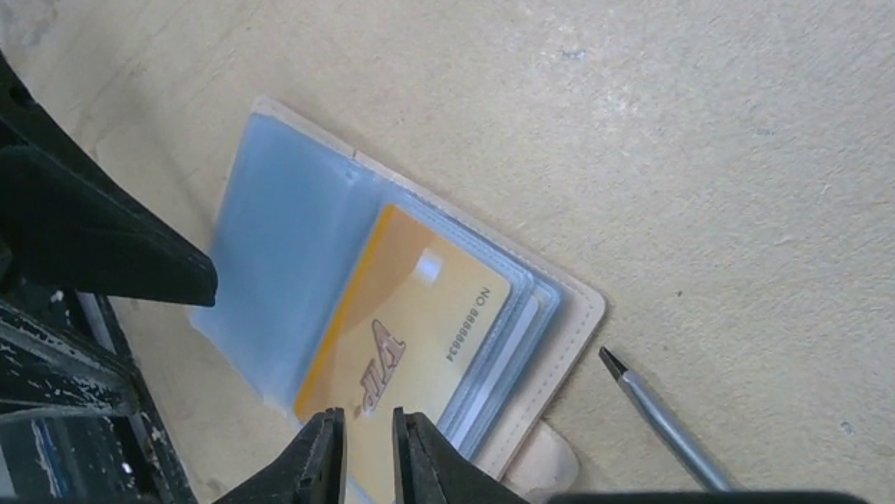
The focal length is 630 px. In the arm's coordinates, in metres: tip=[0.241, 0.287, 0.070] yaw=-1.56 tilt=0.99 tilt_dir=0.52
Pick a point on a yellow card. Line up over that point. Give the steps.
Yellow card: pixel (423, 295)
Spot straight below the gripper: (460, 378)
Offset right in the picture: about -0.014 m
Offset up in the picture: about 0.024 m
Picture right, in the arm's axes = (cos(yaw), sin(yaw)) = (cos(-1.56), sin(-1.56)) = (0.011, -1.000)
Picture up, in the arm's axes = (-sin(yaw), cos(yaw)) = (1.000, 0.011)
Move = offset right * picture right + offset up * picture up = -0.014 * (0.011, -1.000) + 0.024 * (1.000, 0.011) = (0.024, 0.014) m
Goal = tip + move = (0.241, 0.287) + (0.024, 0.014) = (0.265, 0.301) m
Length of the move = sqrt(0.024^2 + 0.014^2) = 0.028 m
Already lined up (within 0.02 m)? 0.028 >= 0.02, so no
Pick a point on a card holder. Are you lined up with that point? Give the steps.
Card holder: pixel (310, 193)
Spot straight below the gripper: (460, 378)
Offset right in the picture: about -0.060 m
Offset up in the picture: about 0.060 m
Picture right, in the arm's axes = (cos(yaw), sin(yaw)) = (cos(-1.56), sin(-1.56)) = (0.011, -1.000)
Picture up, in the arm's axes = (-sin(yaw), cos(yaw)) = (1.000, 0.011)
Move = offset right * picture right + offset up * picture up = -0.060 * (0.011, -1.000) + 0.060 * (1.000, 0.011) = (0.059, 0.061) m
Goal = tip + move = (0.241, 0.287) + (0.059, 0.061) = (0.300, 0.348) m
Length of the move = sqrt(0.059^2 + 0.061^2) = 0.085 m
Lined up (within 0.02 m)? 0.085 >= 0.02, so no
